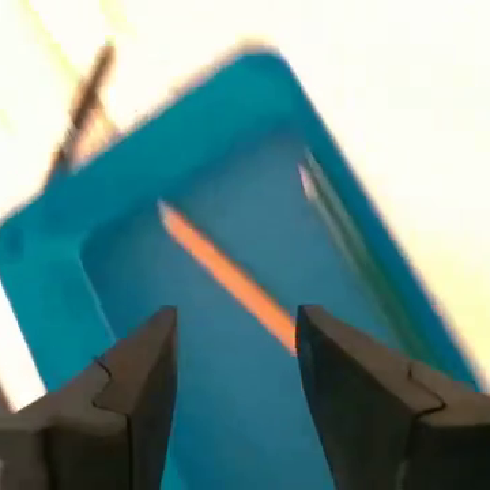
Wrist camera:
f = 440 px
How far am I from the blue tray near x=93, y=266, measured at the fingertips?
20.6 cm
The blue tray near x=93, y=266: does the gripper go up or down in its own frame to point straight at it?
down
